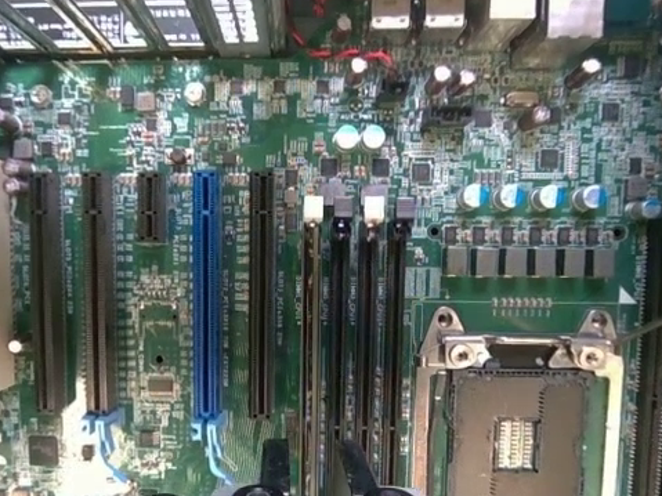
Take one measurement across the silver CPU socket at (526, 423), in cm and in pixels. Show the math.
Physical span ≈ 7.8 cm
Opposite edges: (412, 420), (621, 426)
Span in pixels = √((621 - 412)² + (426 - 420)²) = 209 px
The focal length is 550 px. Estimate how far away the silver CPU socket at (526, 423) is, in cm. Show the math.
Distance from the camera = focal length × physical span / span in pixels = 550 × 7.8 / 209 = 20.5 cm
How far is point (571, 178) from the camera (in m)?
0.195
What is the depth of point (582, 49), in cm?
17.3
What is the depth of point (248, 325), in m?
0.204
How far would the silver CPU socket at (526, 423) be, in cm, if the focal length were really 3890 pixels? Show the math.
Distance from the camera = focal length × physical span / span in pixels = 3890 × 7.8 / 209 = 145.2 cm
